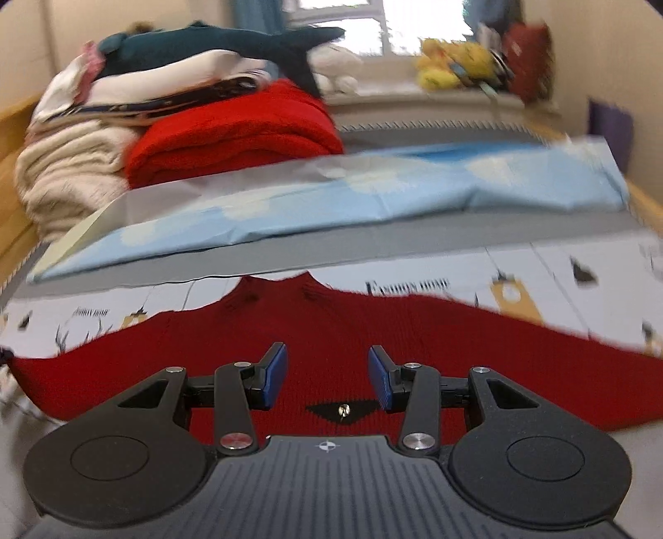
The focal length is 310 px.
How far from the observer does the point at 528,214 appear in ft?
1.73

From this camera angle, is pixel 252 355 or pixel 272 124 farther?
pixel 272 124

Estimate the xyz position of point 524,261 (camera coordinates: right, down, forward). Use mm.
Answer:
(319, -27, 431)

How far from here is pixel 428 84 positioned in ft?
3.12

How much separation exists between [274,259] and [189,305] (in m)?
0.16

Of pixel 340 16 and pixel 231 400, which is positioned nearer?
pixel 231 400

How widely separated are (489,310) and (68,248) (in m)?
0.97

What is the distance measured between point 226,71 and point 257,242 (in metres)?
0.48

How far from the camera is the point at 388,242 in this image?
517mm

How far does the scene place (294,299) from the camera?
0.42 metres

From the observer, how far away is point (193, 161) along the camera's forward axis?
0.64 meters

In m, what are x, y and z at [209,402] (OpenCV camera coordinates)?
(-0.037, 0.039, 0.086)

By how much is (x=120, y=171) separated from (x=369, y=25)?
5.410ft

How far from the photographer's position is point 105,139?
0.63 m

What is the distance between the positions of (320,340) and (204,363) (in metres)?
0.15

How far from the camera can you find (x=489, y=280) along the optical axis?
0.42 meters

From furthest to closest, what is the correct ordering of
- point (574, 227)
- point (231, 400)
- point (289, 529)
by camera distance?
point (574, 227) > point (231, 400) > point (289, 529)

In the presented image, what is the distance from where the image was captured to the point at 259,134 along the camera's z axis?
60.9 centimetres

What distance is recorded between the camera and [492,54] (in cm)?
89.3

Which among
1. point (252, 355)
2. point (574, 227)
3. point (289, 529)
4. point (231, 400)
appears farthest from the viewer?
point (574, 227)

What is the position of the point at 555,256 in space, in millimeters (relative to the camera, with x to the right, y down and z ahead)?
(390, -37, 427)

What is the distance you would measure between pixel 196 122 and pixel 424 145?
654mm
